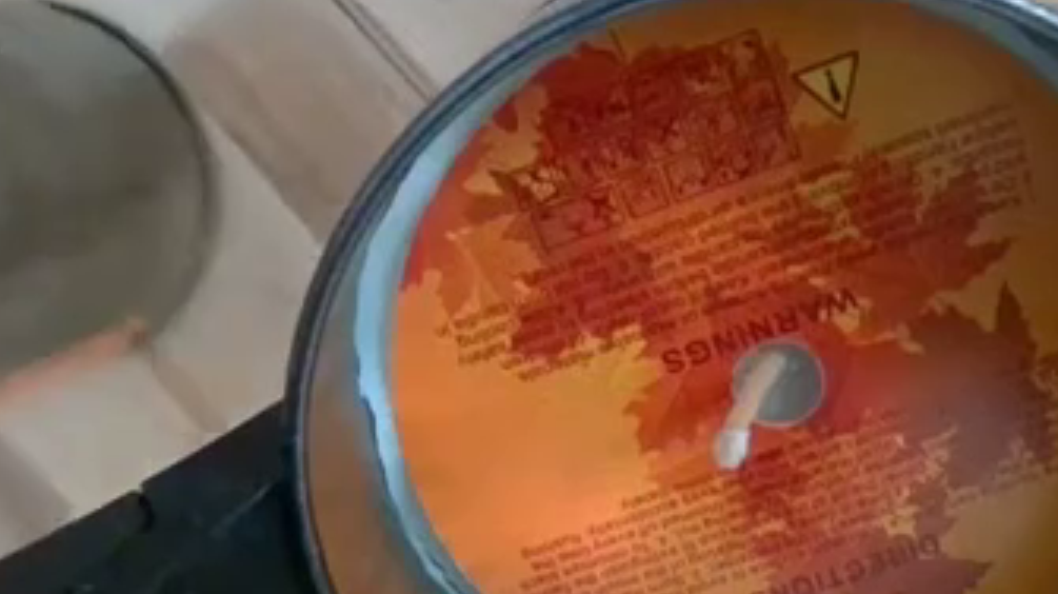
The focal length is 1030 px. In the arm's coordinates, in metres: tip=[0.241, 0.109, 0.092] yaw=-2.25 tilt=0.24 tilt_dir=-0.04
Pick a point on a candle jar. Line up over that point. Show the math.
Candle jar: at (787, 409)
Spot straight below the gripper: (778, 393)
Error right in the image ≈ 0.002 m
Error up in the image ≈ 0.005 m
Image right, in the arm's axes = (cos(yaw), sin(yaw)) = (cos(-2.25), sin(-2.25)) = (-0.628, -0.778)
Image up, in the arm's axes = (-sin(yaw), cos(yaw)) = (0.778, -0.628)
Move = error right * image right + error up * image up = 0.002 * (-0.628, -0.778) + 0.005 * (0.778, -0.628) = (0.003, -0.005) m
Target = tip + move = (0.241, 0.109) + (0.003, -0.005) = (0.244, 0.104) m
Distance to move = sqrt(0.003^2 + (-0.005)^2) = 0.006 m
Lined up to begin with (within 0.02 m)? 0.006 < 0.02, so yes
